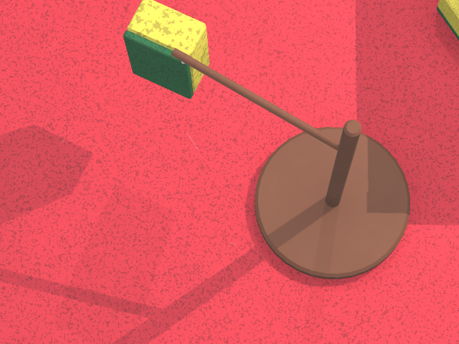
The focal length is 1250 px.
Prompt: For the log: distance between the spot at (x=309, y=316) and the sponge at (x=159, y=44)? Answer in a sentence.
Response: The direct distance between the spot at (x=309, y=316) and the sponge at (x=159, y=44) works out to 29.5 centimetres.

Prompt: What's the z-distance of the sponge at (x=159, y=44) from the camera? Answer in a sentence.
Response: From where the picture was taken, the sponge at (x=159, y=44) is about 97.1 centimetres away.

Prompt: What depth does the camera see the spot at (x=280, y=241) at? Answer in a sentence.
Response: The estimated depth of the spot at (x=280, y=241) from the camera is 111.5 centimetres.

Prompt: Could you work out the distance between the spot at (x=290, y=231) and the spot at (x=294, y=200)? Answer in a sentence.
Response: Measured point to point, the spot at (x=290, y=231) and the spot at (x=294, y=200) are 2.9 centimetres apart.

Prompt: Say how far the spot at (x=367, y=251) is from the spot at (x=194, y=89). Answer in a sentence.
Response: The spot at (x=194, y=89) lies at a distance from the spot at (x=367, y=251) of about 21.7 centimetres.

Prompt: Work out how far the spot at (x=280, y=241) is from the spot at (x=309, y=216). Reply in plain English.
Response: Straight-line distance, the spot at (x=280, y=241) to the spot at (x=309, y=216): 3.5 centimetres.

